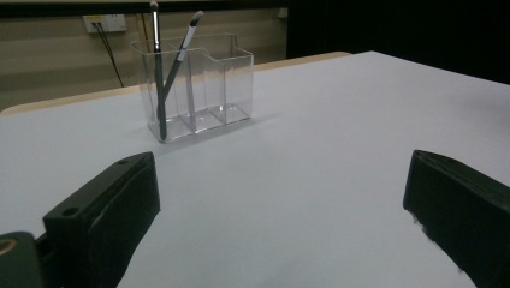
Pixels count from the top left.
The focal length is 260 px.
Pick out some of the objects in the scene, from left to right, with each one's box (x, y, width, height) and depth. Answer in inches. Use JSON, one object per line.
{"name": "white wall socket", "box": [83, 14, 43, 20], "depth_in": 48.9}
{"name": "clear plastic organizer", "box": [131, 34, 123, 109], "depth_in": 11.8}
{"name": "makeup brush", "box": [150, 1, 17, 139], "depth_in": 11.5}

